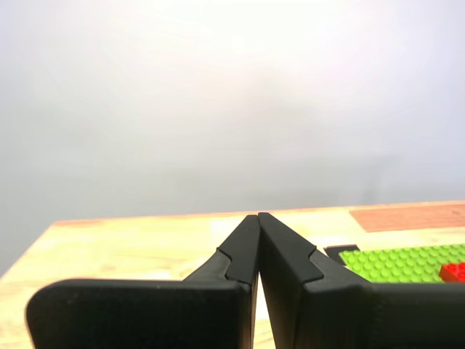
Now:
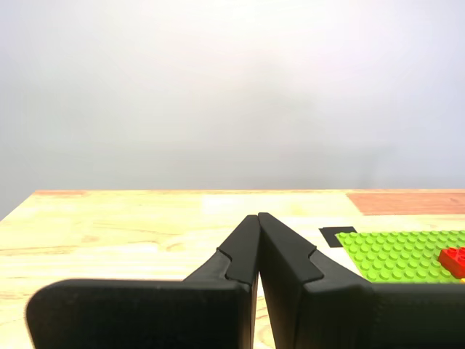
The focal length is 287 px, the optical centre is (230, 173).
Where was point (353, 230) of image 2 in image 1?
[356, 248]
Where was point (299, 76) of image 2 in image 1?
[299, 94]
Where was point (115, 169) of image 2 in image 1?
[125, 192]
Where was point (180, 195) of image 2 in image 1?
[189, 220]
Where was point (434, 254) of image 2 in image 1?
[435, 269]
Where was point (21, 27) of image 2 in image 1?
[35, 64]
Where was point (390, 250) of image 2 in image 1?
[392, 267]
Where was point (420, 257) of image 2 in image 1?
[422, 273]
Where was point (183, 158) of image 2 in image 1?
[190, 178]
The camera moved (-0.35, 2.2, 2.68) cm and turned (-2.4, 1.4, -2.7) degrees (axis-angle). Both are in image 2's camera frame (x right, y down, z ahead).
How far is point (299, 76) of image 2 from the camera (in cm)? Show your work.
In image 1: (299, 94)
Lens distortion: small
With the camera's turn undone = (299, 94) rotated by (2.4, -1.4, 2.7) degrees = (296, 85)
Disparity in y = 85 - 76 = 9 px, too small to triangulate
Depth ≈ 96.0 cm
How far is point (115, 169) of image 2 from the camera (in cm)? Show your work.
In image 1: (125, 192)
Lens distortion: small
With the camera's turn undone = (125, 192) rotated by (2.4, -1.4, 2.7) degrees = (117, 175)
Disparity in y = 175 - 169 = 6 px, too small to triangulate
Depth ≈ 103.7 cm
